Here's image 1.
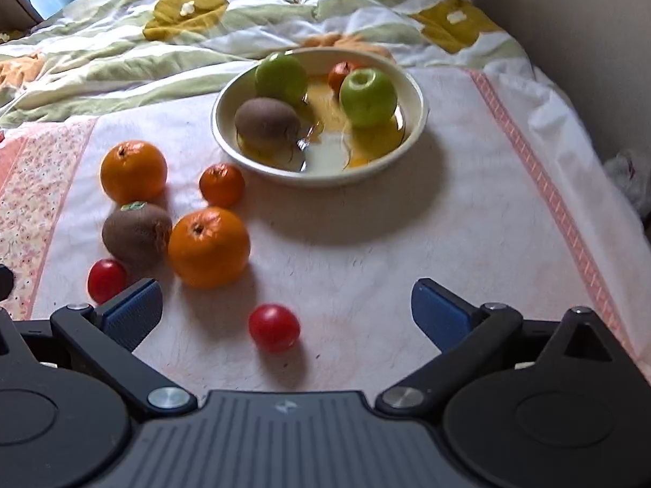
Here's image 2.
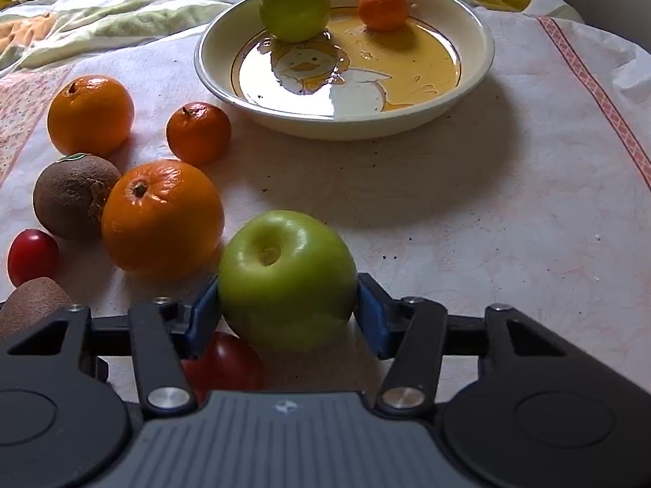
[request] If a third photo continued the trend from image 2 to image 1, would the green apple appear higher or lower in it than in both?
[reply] higher
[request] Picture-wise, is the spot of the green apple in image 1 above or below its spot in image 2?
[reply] above
